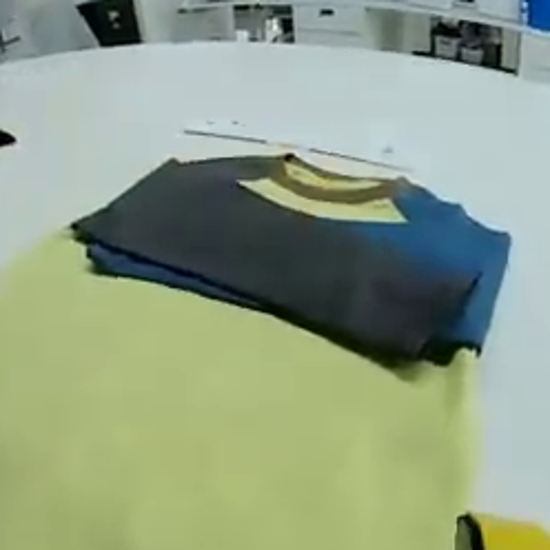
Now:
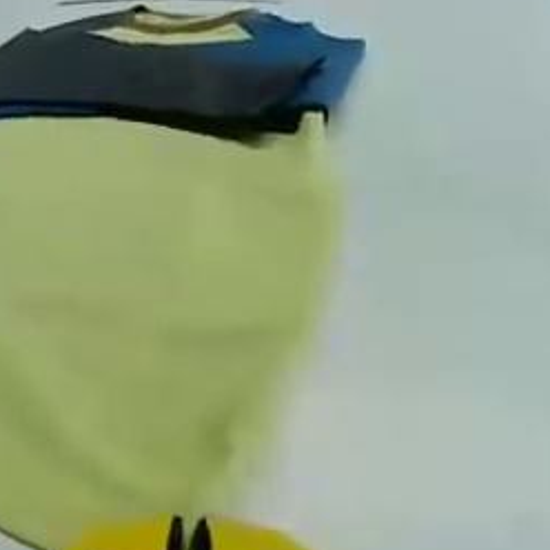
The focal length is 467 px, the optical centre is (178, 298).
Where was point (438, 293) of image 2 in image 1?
out of view
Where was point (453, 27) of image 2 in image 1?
out of view
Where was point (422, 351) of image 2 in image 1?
out of view
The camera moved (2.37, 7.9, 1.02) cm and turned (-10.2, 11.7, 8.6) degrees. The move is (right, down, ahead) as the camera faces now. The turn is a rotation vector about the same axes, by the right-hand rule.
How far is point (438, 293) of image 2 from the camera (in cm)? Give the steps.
In image 1: out of view, so can't triangulate
Depth by eye ≈ 16.7 cm
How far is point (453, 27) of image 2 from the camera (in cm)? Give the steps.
In image 1: out of view, so can't triangulate
Depth by eye ≈ 35.6 cm
